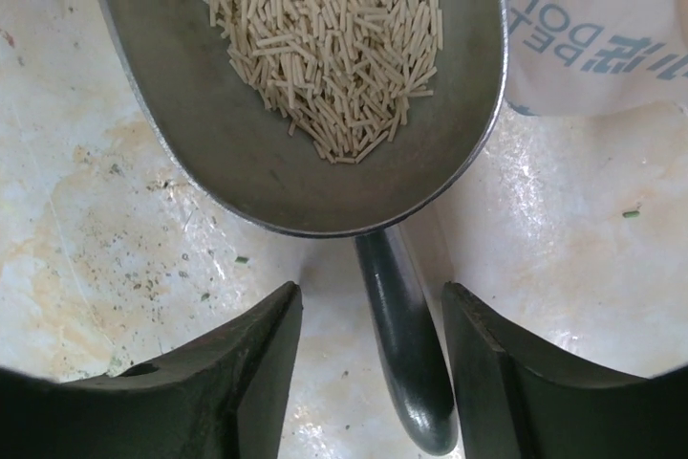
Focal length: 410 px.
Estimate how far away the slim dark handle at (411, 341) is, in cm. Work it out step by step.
True span ≈ 1.8 cm
Edge pixels: (379, 351), (435, 335)
Span in the image = √((435 − 379)² + (351 − 335)²) = 58 px
Distance = focal length × true span / span in the image = 410 × 1.8 / 58 = 12.7 cm
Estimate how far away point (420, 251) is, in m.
0.15
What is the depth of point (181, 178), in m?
0.14
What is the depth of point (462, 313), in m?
0.11
